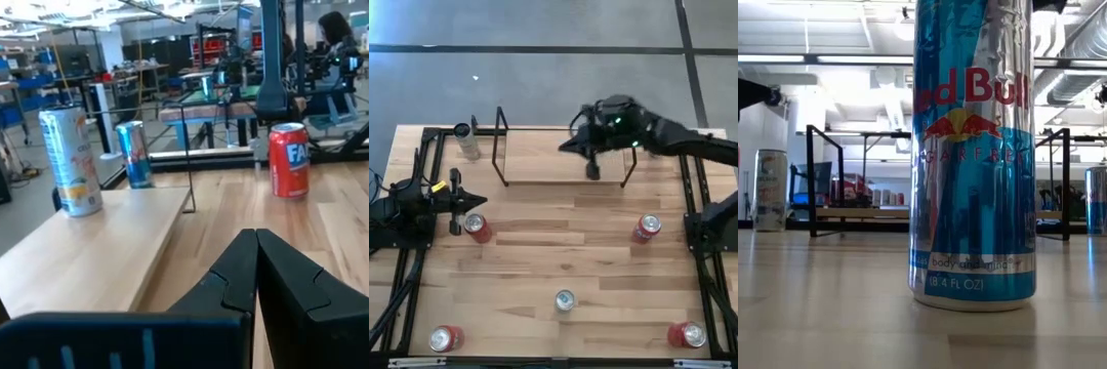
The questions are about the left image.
How far into the scene is the point at (273, 265), counting from the camera? Reply in plain English.
Answer: It's about 7.7 cm away.
The pale canned beverage located at (72, 162) or the blue can located at (134, 154), farther from camera? Reply in plain English.
Answer: The blue can is further.
What is the depth value of the point at (236, 199)? Reply in plain English.
Answer: 60.4 cm.
Is the point at (276, 17) more in the foreground than the point at (115, 207)? Return a boolean.
Answer: False
97 cm: is the point at (268, 107) farther than that from the camera? Return a boolean.
Answer: False
Work out how far the point at (14, 117) is from the camera's viewpoint. Reply in plain English.
Answer: Maybe 508.7 cm.
So is the point at (239, 99) further from the camera than 270 cm, would you say? Return a boolean.
Answer: False
Compute the norm of the vector from the point at (236, 199) to the point at (268, 107). Reply in plain English.
Answer: About 21.8 cm, straight-line.
